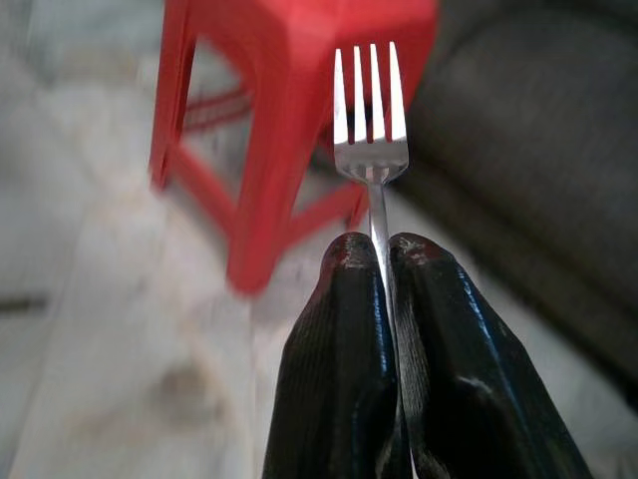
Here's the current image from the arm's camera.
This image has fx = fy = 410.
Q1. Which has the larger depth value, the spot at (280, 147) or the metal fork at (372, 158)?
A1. The more distant is the spot at (280, 147).

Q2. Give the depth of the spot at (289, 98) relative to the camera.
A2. The depth is 43.6 centimeters.

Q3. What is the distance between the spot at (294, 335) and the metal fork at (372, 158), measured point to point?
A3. Somewhere around 6.5 centimeters.

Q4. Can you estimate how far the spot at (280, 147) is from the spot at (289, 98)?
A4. I'd say 6.5 centimeters.

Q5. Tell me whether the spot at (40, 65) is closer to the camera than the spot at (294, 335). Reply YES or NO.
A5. NO

